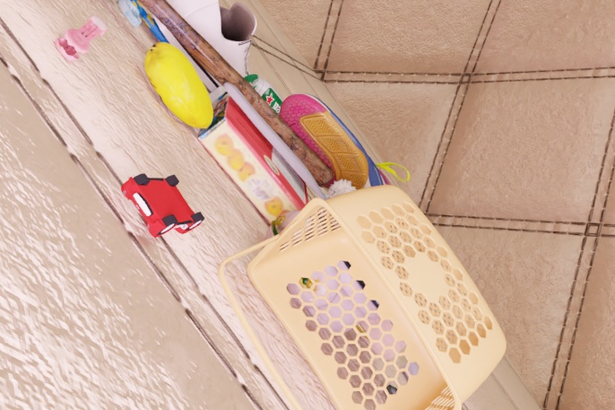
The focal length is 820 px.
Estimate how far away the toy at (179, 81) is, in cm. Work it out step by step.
Opposite edges: (151, 46), (207, 128)
Physical span parallel to the image plane ≈ 9.6 cm
Span in pixels = √((207 − 151)² + (128 − 46)²) = 99 px
Depth = focal length × physical span ÷ span in pixels = 820 × 9.6 ÷ 99 = 79.5 cm
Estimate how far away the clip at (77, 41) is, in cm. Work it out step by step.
Opposite edges: (61, 54), (102, 21)
Physical span parallel to the image plane ≈ 4.0 cm
Span in pixels = √((102 − 61)² + (54 − 21)²) = 53 px
Depth = focal length × physical span ÷ span in pixels = 820 × 4.0 ÷ 53 = 61.9 cm
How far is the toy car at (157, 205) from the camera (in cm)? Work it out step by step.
Opposite edges: (143, 173), (184, 233)
Physical span parallel to the image plane ≈ 4.8 cm
Span in pixels = √((184 − 143)² + (233 − 173)²) = 73 px
Depth = focal length × physical span ÷ span in pixels = 820 × 4.8 ÷ 73 = 53.9 cm
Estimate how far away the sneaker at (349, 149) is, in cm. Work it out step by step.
Opposite edges: (284, 99), (389, 185)
Physical span parallel to the image plane ≈ 16.4 cm
Span in pixels = √((389 − 284)² + (185 − 99)²) = 136 px
Depth = focal length × physical span ÷ span in pixels = 820 × 16.4 ÷ 136 = 98.9 cm
